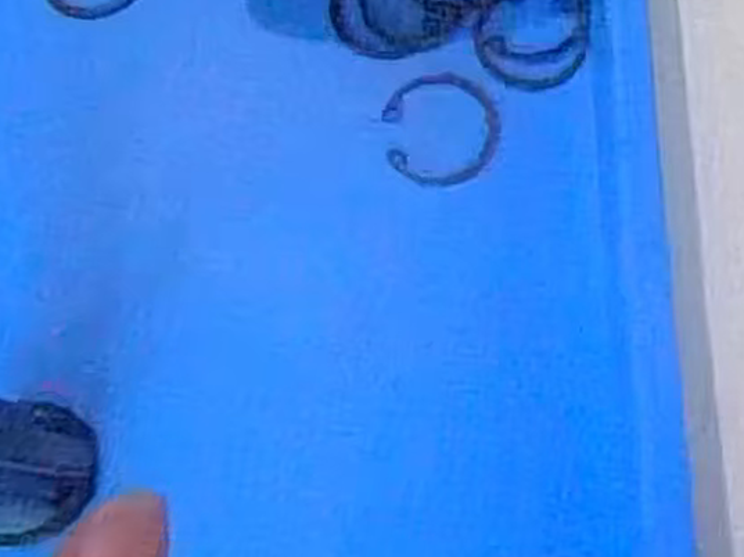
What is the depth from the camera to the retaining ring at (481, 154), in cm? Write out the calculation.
Edge pixels: (381, 118), (500, 118)
Real span across the view ≈ 3.7 cm
Span in the image = 500 - 381 = 119 px
Focal length ≈ 1050 px
Distance = focal length × real span / span in the image = 1050 × 3.7 / 119 = 32.6 cm
